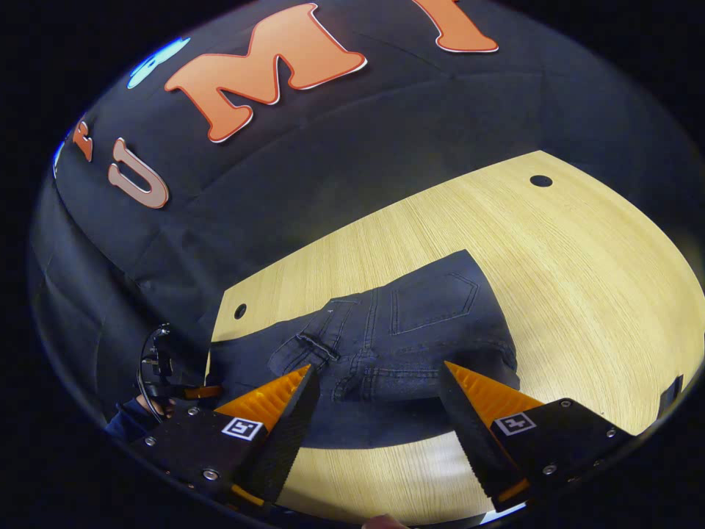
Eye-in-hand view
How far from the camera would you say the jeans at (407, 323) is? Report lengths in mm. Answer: 313 millimeters
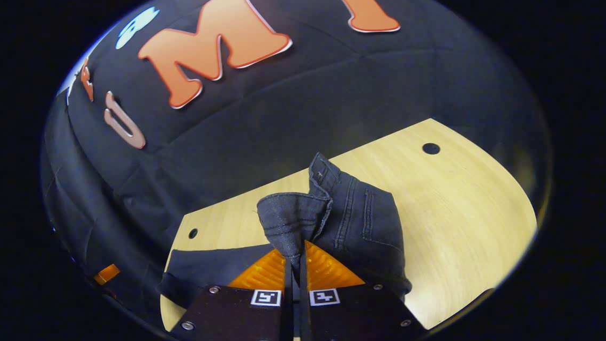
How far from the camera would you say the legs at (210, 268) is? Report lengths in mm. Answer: 357 millimeters
